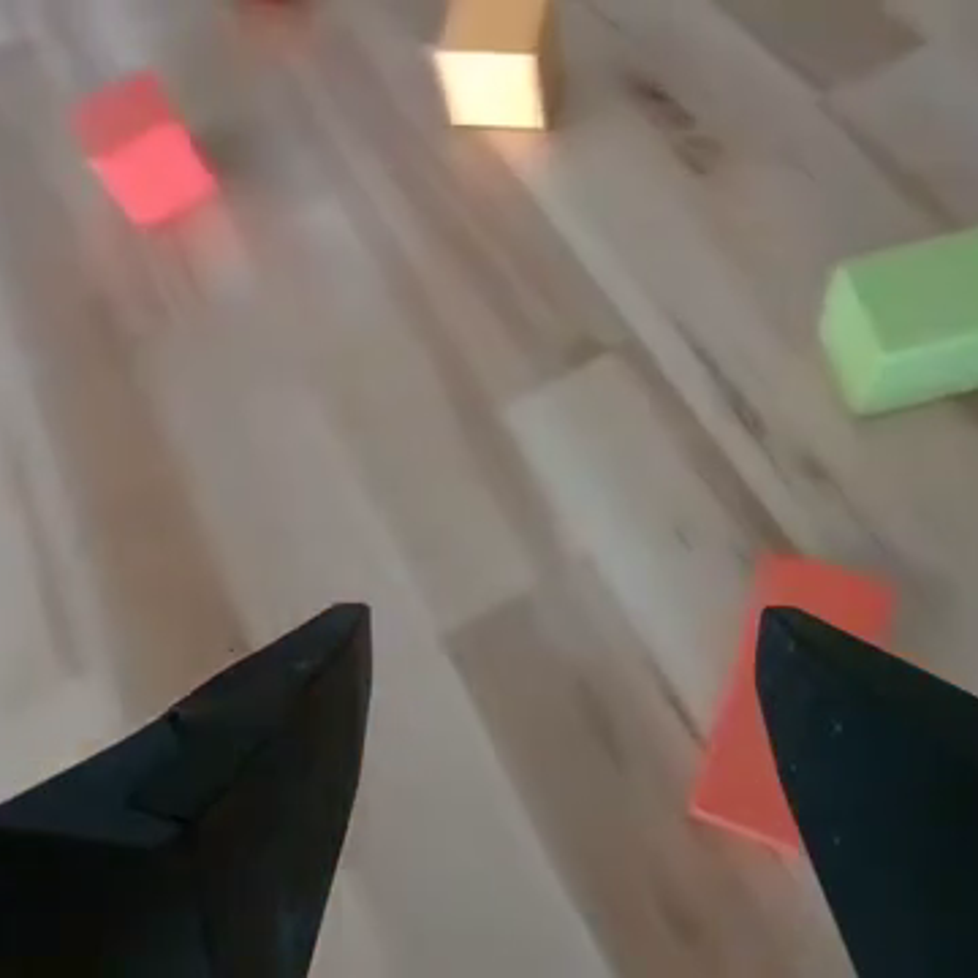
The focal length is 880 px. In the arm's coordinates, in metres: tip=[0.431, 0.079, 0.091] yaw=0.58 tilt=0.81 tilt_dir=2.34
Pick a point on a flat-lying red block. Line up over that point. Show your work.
Flat-lying red block: at (743, 759)
Spot straight below the gripper: (633, 769)
Error right in the picture ≈ 0.024 m
Error up in the picture ≈ -0.001 m
Picture right, in the arm's axes = (cos(yaw), sin(yaw)) = (cos(0.58), sin(0.58)) = (0.836, 0.548)
Picture up, in the arm's axes = (-sin(yaw), cos(yaw)) = (-0.548, 0.836)
Move = error right * picture right + error up * picture up = 0.024 * (0.836, 0.548) + (-0.001) * (-0.548, 0.836) = (0.021, 0.012) m
Goal = tip + move = (0.431, 0.079) + (0.021, 0.012) = (0.452, 0.091) m
Length of the move = sqrt(0.021^2 + 0.012^2) = 0.024 m
Lined up before moving (within 0.02 m)? 0.024 >= 0.02, so no
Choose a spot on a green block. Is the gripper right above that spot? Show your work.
Green block: at (976, 305)
Spot straight below the gripper: (633, 769)
Error right in the picture ≈ 0.086 m
Error up in the picture ≈ 0.095 m
Picture right, in the arm's axes = (cos(yaw), sin(yaw)) = (cos(0.58), sin(0.58)) = (0.836, 0.548)
Picture up, in the arm's axes = (-sin(yaw), cos(yaw)) = (-0.548, 0.836)
Move = error right * picture right + error up * picture up = 0.086 * (0.836, 0.548) + 0.095 * (-0.548, 0.836) = (0.020, 0.127) m
Goal = tip + move = (0.431, 0.079) + (0.020, 0.127) = (0.451, 0.206) m
Length of the move = sqrt(0.020^2 + 0.127^2) = 0.129 m
Lined up (within 0.02 m)? 0.129 >= 0.02, so no
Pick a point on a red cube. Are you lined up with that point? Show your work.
Red cube: at (142, 150)
Spot straight below the gripper: (633, 769)
Error right in the picture ≈ -0.139 m
Error up in the picture ≈ 0.186 m
Picture right, in the arm's axes = (cos(yaw), sin(yaw)) = (cos(0.58), sin(0.58)) = (0.836, 0.548)
Picture up, in the arm's axes = (-sin(yaw), cos(yaw)) = (-0.548, 0.836)
Move = error right * picture right + error up * picture up = -0.139 * (0.836, 0.548) + 0.186 * (-0.548, 0.836) = (-0.218, 0.079) m
Goal = tip + move = (0.431, 0.079) + (-0.218, 0.079) = (0.213, 0.158) m
Length of the move = sqrt((-0.218)^2 + 0.079^2) = 0.232 m
Lined up (within 0.02 m)? 0.232 >= 0.02, so no
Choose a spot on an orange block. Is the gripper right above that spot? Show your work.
Orange block: at (493, 69)
Spot straight below the gripper: (633, 769)
Error right in the picture ≈ -0.027 m
Error up in the picture ≈ 0.202 m
Picture right, in the arm's axes = (cos(yaw), sin(yaw)) = (cos(0.58), sin(0.58)) = (0.836, 0.548)
Picture up, in the arm's axes = (-sin(yaw), cos(yaw)) = (-0.548, 0.836)
Move = error right * picture right + error up * picture up = -0.027 * (0.836, 0.548) + 0.202 * (-0.548, 0.836) = (-0.133, 0.154) m
Goal = tip + move = (0.431, 0.079) + (-0.133, 0.154) = (0.298, 0.233) m
Length of the move = sqrt((-0.133)^2 + 0.154^2) = 0.203 m
Lined up (within 0.02 m)? 0.203 >= 0.02, so no
